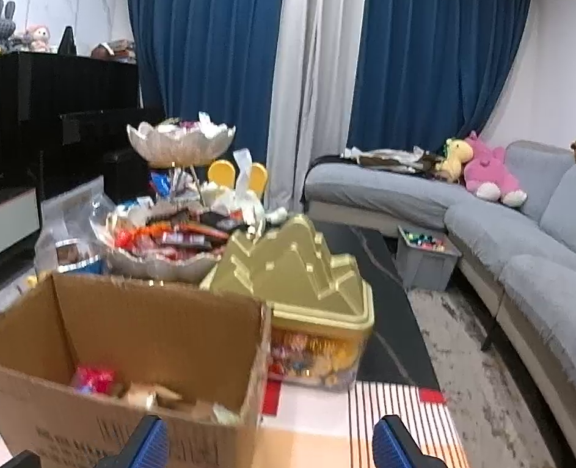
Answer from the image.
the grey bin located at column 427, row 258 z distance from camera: 164.7 cm
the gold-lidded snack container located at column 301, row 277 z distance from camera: 41.0 cm
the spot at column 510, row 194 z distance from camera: 194.1 cm
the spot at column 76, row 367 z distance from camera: 36.9 cm
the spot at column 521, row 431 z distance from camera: 84.8 cm
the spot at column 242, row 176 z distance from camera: 86.4 cm
